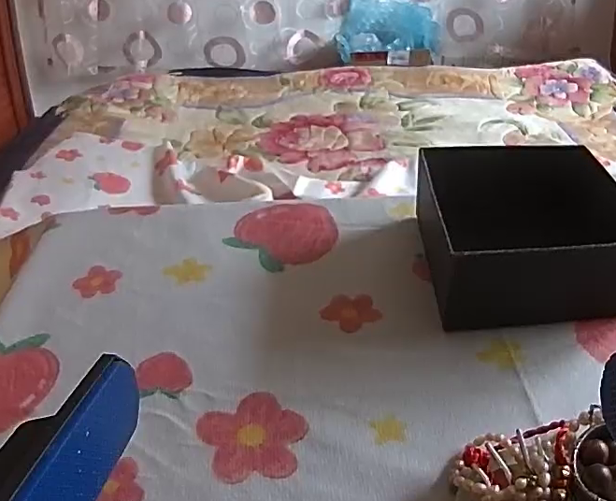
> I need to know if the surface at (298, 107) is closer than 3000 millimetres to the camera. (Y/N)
Y
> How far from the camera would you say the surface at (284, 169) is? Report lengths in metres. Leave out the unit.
1.078
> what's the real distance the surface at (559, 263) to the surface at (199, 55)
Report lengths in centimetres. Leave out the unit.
205.3
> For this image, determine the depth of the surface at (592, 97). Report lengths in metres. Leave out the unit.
1.290
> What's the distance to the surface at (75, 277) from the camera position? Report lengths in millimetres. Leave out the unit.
387
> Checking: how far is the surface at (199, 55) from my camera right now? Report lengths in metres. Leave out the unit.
2.117
